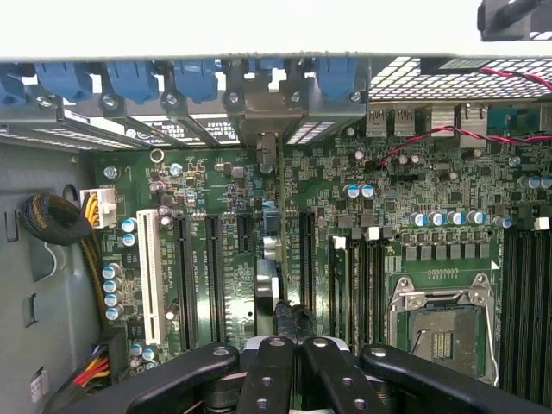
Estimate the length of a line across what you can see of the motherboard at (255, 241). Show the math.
Actual span ≈ 27.6 cm
Edge pixels: (100, 237), (503, 249)
Span in pixels = sqrt((503 - 100)^2 + (249 - 237)^2) = 403 px
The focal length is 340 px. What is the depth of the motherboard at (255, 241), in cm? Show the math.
Depth = focal length * actual span / span in pixels = 340 * 27.6 / 403 = 23.3 cm
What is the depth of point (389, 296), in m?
0.235
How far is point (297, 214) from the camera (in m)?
0.226
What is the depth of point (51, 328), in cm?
18.0
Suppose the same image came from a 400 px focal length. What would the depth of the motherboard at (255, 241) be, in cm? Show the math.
Depth = focal length * actual span / span in pixels = 400 * 27.6 / 403 = 27.4 cm
